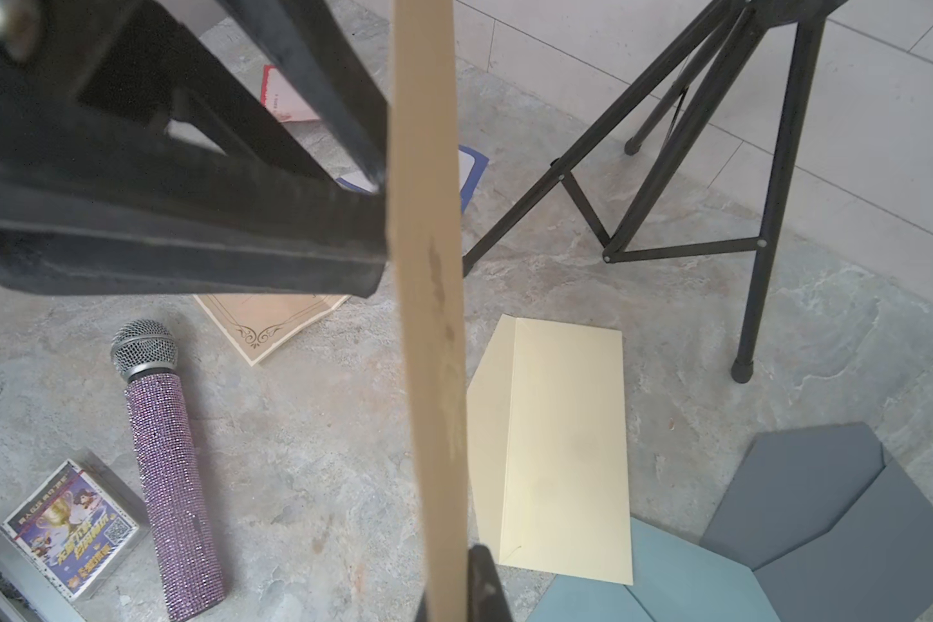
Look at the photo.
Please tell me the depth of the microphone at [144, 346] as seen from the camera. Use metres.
0.38 metres
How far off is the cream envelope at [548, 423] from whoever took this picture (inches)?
16 inches
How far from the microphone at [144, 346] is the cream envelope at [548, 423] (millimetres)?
372 millimetres
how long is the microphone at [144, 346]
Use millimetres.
233 millimetres
